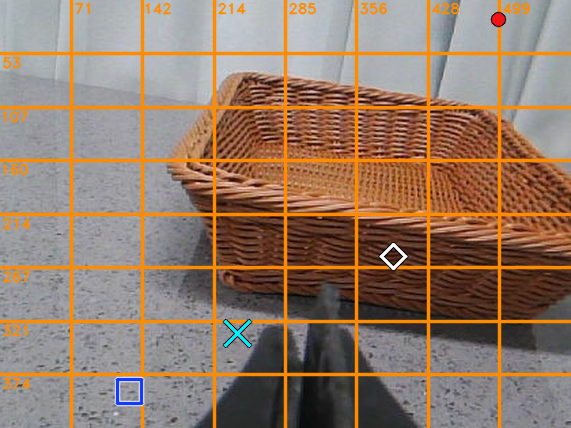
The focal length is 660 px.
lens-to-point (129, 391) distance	26 centimetres
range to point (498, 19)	74 centimetres
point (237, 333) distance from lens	31 centimetres
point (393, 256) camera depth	32 centimetres
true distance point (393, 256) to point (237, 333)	8 centimetres
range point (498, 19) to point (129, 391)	63 centimetres
